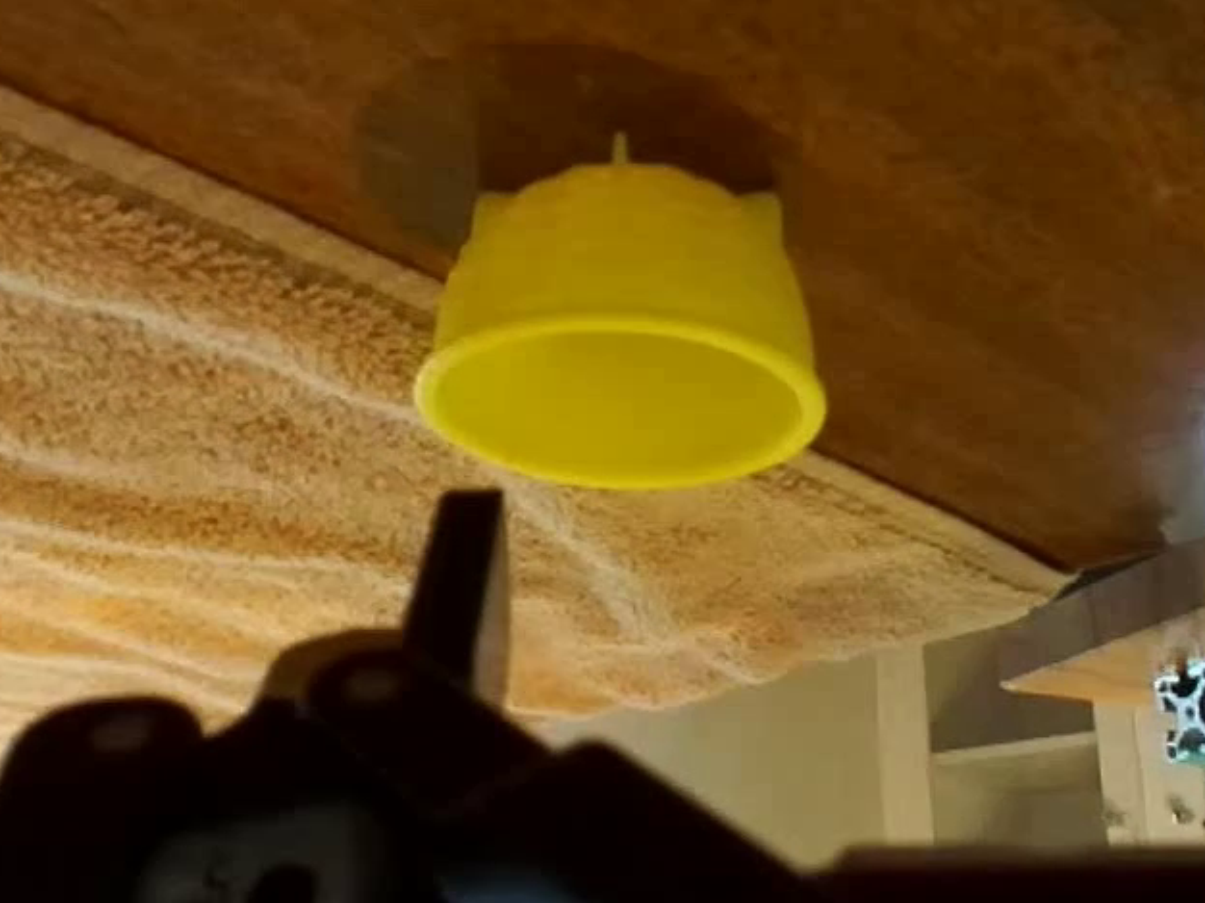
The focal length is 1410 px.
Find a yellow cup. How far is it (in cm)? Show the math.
Location: (622, 362)
Edge pixels: (454, 267), (821, 390)
Apparent size = sqrt((821 - 454)^2 + (390 - 267)^2) = 387 px
Actual size: about 5.6 cm
Distance = focal length * actual size / apparent size = 1410 * 5.6 / 387 = 20.4 cm
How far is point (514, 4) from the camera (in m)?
0.18
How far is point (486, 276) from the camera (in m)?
0.20
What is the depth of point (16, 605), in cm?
41.2
